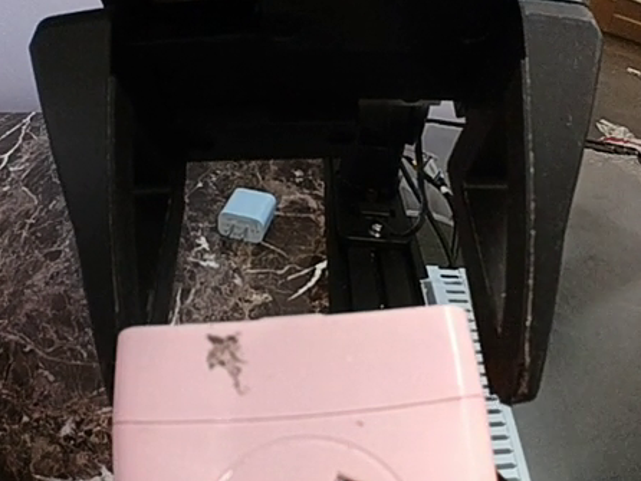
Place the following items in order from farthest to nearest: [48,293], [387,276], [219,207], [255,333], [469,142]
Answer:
[219,207]
[387,276]
[48,293]
[469,142]
[255,333]

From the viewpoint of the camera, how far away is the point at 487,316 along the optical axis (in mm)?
106

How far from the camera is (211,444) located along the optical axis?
66 millimetres

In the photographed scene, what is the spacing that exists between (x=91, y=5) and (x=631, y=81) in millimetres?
5195

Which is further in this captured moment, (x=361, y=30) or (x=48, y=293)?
(x=48, y=293)

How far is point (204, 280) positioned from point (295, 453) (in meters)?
0.34

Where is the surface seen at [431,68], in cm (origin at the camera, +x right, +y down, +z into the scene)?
(2.7, -4.2, 11.3)

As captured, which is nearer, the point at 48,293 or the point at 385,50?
the point at 385,50

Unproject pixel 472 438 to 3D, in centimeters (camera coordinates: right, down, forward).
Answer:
(2.3, 3.0, 6.8)

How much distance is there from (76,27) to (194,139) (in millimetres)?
55

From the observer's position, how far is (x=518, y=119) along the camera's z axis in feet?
0.29

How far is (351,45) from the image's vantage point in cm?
10.0

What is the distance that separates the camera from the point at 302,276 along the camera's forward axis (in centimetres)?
40.9

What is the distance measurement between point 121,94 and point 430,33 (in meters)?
0.07

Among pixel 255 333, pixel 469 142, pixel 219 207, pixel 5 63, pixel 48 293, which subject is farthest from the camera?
pixel 5 63

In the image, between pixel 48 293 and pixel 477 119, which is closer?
pixel 477 119

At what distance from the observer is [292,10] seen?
0.09m

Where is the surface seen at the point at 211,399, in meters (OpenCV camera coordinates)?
(-0.016, 0.024, 0.069)

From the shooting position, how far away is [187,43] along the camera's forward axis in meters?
0.10

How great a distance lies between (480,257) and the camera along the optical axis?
113mm

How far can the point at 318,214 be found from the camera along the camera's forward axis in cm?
48.2

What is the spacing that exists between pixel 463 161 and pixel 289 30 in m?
0.06

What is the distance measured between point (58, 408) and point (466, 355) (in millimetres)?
294
